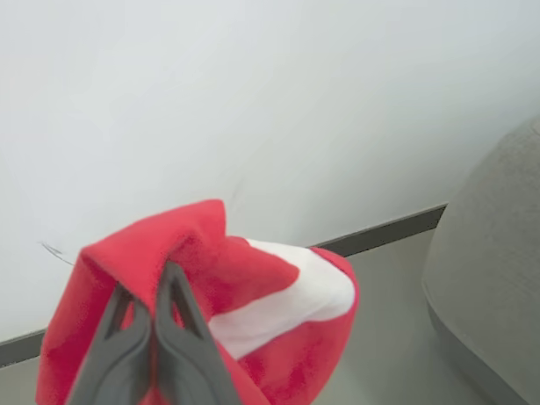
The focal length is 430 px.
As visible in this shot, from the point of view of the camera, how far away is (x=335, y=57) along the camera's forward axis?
2.007 ft

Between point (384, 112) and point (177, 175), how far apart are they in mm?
321

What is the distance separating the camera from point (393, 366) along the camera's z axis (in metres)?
0.639

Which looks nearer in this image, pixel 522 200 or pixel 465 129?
pixel 522 200

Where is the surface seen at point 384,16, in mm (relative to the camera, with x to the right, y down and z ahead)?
(140, -235, 615)

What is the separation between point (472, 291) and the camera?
498 mm

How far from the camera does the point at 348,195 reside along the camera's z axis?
2.481 feet

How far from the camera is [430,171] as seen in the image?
0.819 m

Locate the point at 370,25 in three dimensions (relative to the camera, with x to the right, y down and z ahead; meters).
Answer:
(0.123, -0.224, 0.612)

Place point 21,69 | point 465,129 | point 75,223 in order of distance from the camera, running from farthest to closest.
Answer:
point 465,129, point 75,223, point 21,69

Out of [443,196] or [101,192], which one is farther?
[443,196]

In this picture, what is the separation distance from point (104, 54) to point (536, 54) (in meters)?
0.663

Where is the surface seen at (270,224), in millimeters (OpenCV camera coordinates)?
(1, 37, 710)

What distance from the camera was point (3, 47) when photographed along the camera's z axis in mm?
412

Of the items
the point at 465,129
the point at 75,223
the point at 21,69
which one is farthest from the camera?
the point at 465,129

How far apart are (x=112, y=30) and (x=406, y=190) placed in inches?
21.99

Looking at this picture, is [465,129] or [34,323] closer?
[34,323]

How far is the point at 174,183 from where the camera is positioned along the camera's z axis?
590 millimetres

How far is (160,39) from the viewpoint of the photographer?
0.490m

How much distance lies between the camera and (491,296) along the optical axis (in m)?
0.478

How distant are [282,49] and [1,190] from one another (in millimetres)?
392

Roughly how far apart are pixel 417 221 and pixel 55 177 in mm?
650

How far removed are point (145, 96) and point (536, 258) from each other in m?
0.427
